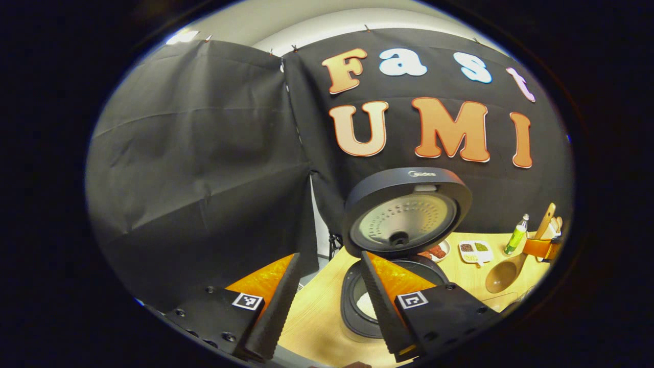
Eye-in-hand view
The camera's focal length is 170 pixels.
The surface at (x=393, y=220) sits 0.266 m from the camera.
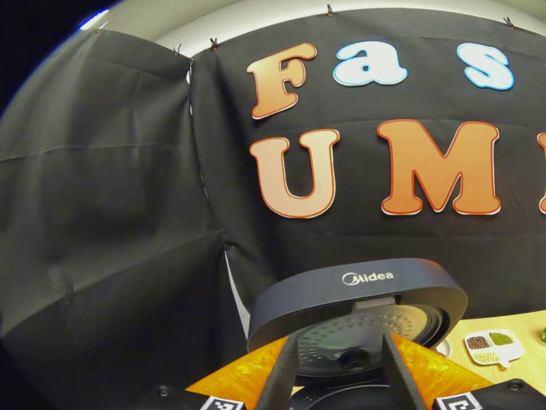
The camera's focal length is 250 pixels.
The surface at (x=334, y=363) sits 0.244 m from the camera.
